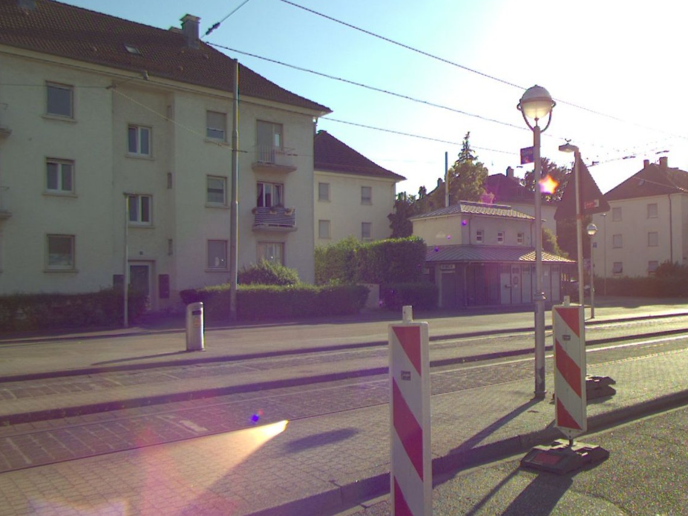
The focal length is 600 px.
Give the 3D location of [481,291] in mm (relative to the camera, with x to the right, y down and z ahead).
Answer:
(8062, 1871, 34317)

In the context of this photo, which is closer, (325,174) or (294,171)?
(294,171)

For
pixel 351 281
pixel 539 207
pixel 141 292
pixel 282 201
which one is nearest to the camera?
pixel 539 207

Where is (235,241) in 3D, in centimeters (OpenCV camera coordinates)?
(-421, -62, 2424)

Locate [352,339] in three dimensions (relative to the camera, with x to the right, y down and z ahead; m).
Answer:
(0.24, 2.04, 15.62)

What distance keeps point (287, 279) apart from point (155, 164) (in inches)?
301

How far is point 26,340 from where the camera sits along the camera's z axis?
18.5 m

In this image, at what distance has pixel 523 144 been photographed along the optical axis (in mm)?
7615

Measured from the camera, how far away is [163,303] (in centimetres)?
2751

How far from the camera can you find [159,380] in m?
9.45

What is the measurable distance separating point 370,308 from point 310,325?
933 centimetres

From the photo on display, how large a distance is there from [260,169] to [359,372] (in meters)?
21.2

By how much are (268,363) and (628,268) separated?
195 ft

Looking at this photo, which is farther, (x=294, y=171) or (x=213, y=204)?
(x=294, y=171)

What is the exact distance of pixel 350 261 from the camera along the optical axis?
34841 millimetres

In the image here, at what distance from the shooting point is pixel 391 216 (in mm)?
49926

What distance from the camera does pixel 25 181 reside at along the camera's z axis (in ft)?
79.2

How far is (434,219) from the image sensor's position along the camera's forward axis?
36.8 meters

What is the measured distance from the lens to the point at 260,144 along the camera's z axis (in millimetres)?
30116

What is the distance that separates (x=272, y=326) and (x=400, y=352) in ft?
33.8

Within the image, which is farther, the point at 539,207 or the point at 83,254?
the point at 83,254

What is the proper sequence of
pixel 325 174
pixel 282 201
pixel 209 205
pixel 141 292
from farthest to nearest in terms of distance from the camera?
pixel 325 174 > pixel 282 201 > pixel 209 205 > pixel 141 292

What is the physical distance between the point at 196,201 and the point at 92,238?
4.65 metres
